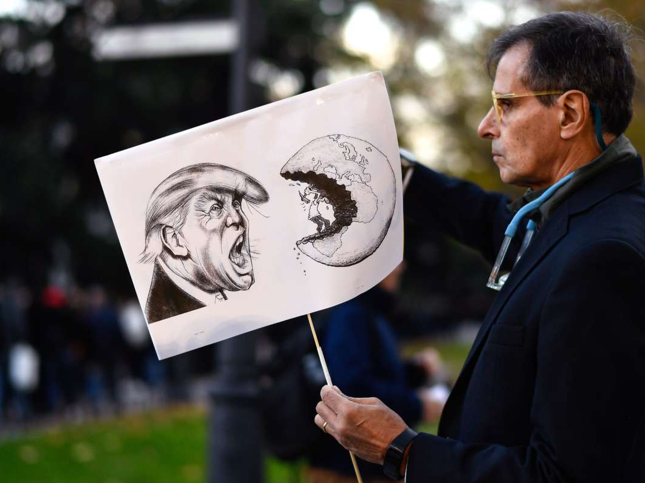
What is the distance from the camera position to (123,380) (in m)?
14.3

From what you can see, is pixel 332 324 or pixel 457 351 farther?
pixel 457 351

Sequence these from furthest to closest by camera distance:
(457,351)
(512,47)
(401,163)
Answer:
(457,351)
(401,163)
(512,47)

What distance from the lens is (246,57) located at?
5.78 meters

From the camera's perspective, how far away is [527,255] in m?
2.05

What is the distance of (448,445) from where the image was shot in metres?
1.94

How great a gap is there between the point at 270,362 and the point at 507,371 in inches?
111

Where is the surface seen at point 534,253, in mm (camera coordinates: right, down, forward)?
(477, 27, 2029)

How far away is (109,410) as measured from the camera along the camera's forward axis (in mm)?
13386

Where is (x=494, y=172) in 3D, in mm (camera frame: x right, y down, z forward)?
(1830, -735, 9587)

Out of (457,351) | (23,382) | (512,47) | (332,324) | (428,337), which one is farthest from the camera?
(428,337)

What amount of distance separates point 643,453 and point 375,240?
809mm

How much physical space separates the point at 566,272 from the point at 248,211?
2.70ft

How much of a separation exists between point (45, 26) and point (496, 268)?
15770mm

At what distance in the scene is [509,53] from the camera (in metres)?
2.16

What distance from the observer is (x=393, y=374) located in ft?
13.9

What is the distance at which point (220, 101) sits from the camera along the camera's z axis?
19.4 meters

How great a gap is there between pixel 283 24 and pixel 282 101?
55.4 feet

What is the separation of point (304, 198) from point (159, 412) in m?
10.7

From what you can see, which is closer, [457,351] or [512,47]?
[512,47]

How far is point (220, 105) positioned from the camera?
63.7 ft

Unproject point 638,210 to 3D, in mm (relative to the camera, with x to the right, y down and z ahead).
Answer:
(704, -69, 2008)

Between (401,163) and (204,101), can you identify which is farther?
(204,101)
